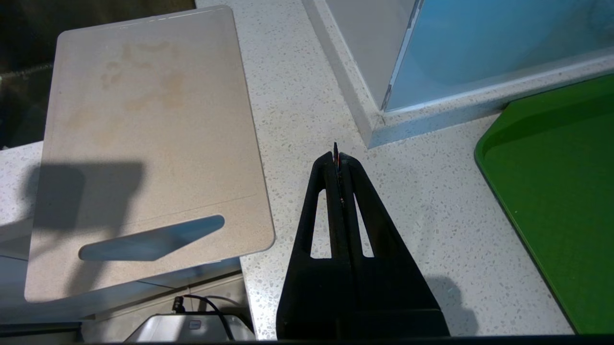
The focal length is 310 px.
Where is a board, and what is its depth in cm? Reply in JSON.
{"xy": [144, 144], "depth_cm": 35.7}
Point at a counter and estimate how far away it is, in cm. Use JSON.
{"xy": [422, 211], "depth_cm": 32.9}
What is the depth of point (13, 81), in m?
0.702
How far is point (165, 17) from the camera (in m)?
0.455
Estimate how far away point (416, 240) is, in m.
0.316
